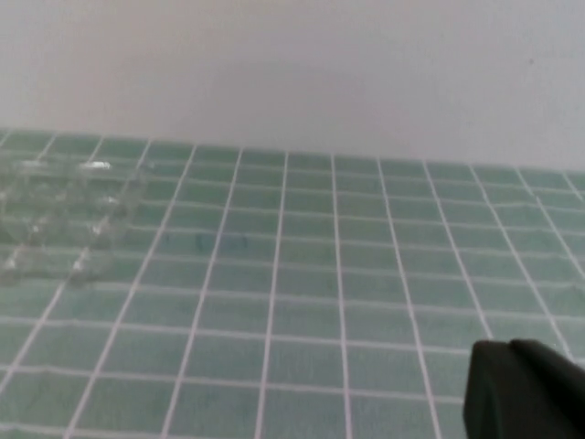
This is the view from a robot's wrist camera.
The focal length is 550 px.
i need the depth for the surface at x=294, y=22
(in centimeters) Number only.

51.1

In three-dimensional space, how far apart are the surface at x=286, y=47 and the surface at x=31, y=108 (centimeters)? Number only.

27.0

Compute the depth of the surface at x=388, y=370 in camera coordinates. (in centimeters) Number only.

34.1

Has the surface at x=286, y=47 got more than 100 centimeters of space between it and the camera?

No.

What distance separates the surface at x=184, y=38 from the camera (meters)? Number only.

0.524

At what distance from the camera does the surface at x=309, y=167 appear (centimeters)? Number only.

56.0

